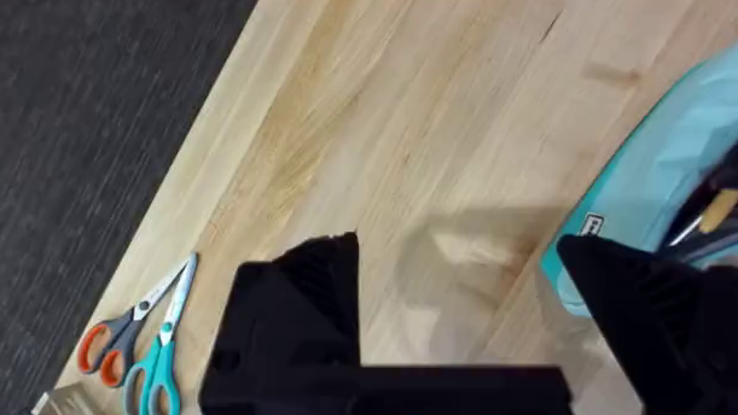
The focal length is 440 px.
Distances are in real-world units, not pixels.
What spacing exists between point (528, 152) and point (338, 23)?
0.246m

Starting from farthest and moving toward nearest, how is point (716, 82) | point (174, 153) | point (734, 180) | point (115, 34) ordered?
point (115, 34) > point (174, 153) > point (716, 82) > point (734, 180)

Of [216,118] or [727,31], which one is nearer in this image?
[727,31]

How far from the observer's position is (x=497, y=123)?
414 millimetres

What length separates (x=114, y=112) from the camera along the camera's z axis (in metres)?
1.775

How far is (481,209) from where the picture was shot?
0.410 meters

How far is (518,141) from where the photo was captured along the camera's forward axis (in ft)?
1.332

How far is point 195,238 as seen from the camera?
51.4 centimetres

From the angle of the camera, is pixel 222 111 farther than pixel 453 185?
Yes

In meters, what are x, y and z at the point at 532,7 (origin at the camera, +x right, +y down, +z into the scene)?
(0.152, -0.186, 0.415)

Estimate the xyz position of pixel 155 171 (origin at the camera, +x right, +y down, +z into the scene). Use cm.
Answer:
(-84.0, -14.0, 171.4)

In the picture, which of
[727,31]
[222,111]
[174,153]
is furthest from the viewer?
[174,153]

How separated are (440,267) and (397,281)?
0.044 metres

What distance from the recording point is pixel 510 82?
41.4cm

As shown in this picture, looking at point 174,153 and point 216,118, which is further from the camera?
point 174,153

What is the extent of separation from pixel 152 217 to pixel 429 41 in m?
0.384

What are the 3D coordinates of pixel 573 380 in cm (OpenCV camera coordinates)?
(17.1, 14.5, 37.1)

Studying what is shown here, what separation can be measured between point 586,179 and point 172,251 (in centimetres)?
45.3

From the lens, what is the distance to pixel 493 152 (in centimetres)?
41.3

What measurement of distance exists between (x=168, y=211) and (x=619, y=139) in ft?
1.593

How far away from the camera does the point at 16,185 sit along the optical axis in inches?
75.73

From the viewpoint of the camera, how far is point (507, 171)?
1.333ft

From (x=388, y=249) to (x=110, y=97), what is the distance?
1799 millimetres
